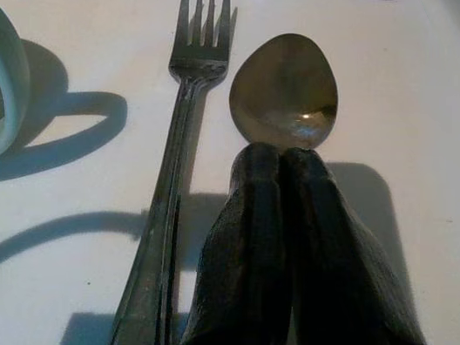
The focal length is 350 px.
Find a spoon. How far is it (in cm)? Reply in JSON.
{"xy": [285, 90], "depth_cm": 13.4}
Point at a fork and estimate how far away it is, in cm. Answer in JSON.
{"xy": [186, 104], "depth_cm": 13.2}
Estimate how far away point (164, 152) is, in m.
0.116
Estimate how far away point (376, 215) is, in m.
0.112
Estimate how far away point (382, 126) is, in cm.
13.5
